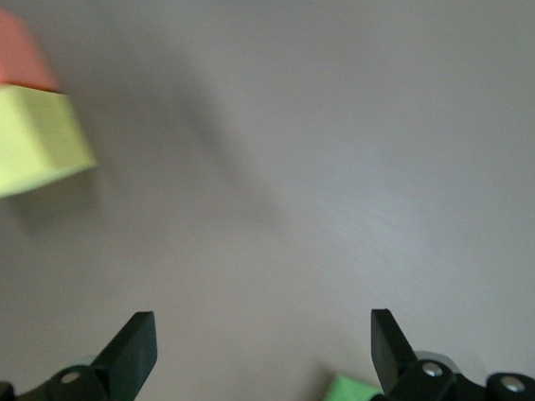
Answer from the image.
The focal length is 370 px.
Input: If I wanted my jaws lined up with the green block @ <347, 392>, how far would I slide sideways? (Unit: cm) Use signs: + is right.
Output: 6.6
Input: Does the orange block @ <13, 61> appear on the left or right relative to the tool tip?
Output: left
Input: How far sideways must you move the gripper to be aligned with the yellow block @ <34, 142>? (Unit: cm) Positive means right.
Output: -15.1
Input: How far is the orange block @ <13, 61> beyond where the jaws currently end, along the gripper axis? (Unit: cm)
Output: 10.9
